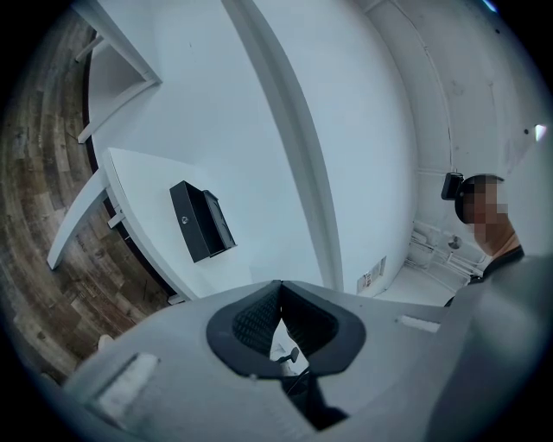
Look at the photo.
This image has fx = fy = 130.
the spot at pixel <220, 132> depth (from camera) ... 644 millimetres
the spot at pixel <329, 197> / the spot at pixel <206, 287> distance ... 832 millimetres
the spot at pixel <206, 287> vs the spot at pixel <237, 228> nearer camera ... The spot at pixel <206, 287>
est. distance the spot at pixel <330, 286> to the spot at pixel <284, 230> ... 1022 millimetres
